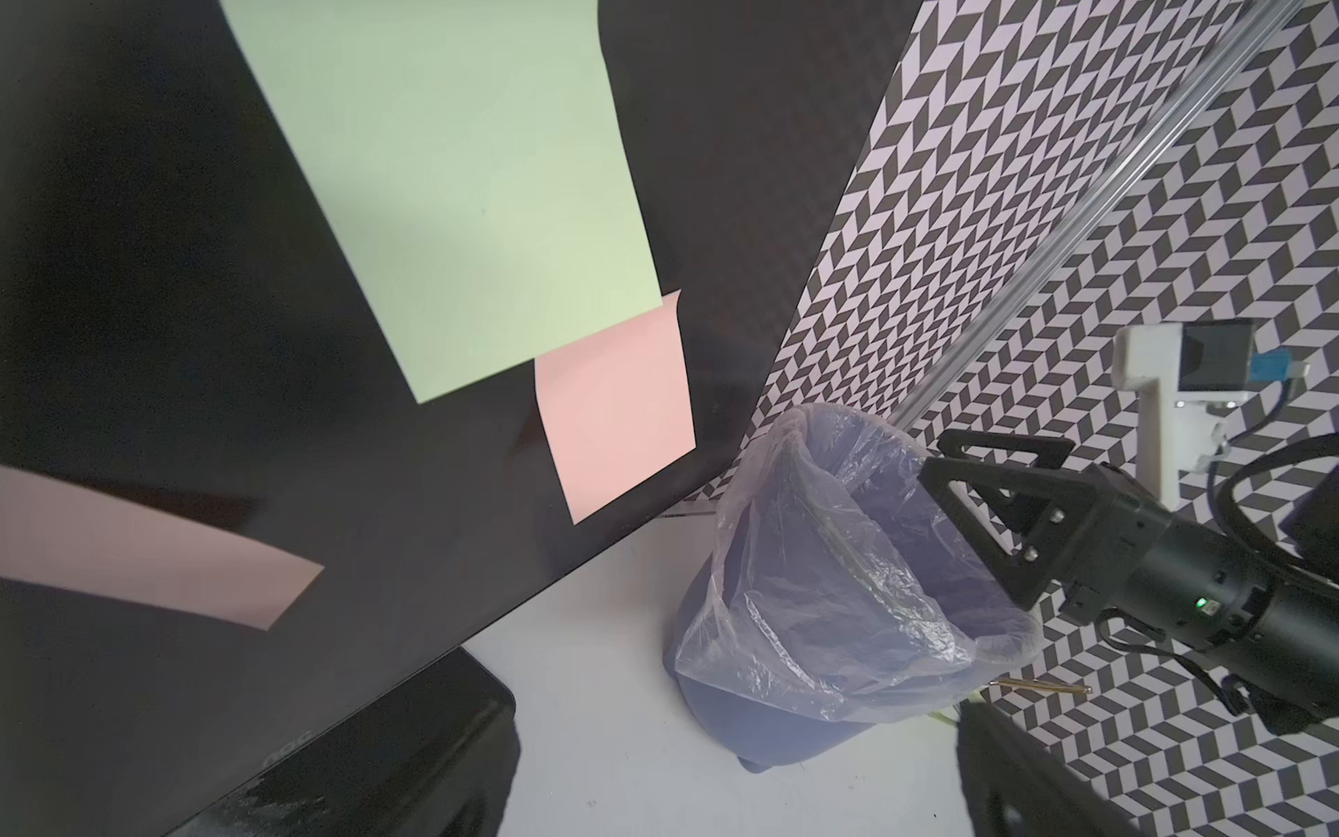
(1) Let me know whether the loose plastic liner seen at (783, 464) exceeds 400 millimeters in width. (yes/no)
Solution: no
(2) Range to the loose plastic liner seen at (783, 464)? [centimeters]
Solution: Depth: 33.2 centimeters.
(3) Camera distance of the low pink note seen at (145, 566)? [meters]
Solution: 0.100 meters or so.
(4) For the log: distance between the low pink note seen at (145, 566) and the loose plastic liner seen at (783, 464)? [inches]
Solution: About 11.5 inches.
